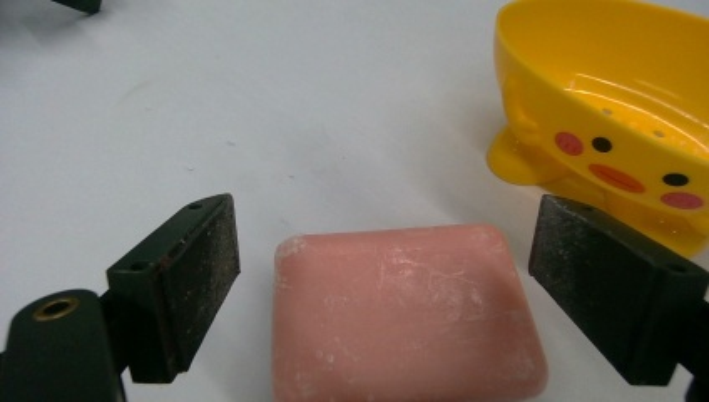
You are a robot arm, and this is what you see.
Q: Compare the depth of the point at (435, 382) and the point at (248, 76). Which is farther?
A: the point at (248, 76)
Q: camera to the yellow duck-faced soap dish at (617, 108) distance pls
Answer in centimeters. No need to be exact. Don't use digits.
A: fifteen centimetres
Q: Report the depth value at the pink soap bar at (407, 315). Answer in centimeters. No need to be exact. Don't use digits.
A: ten centimetres
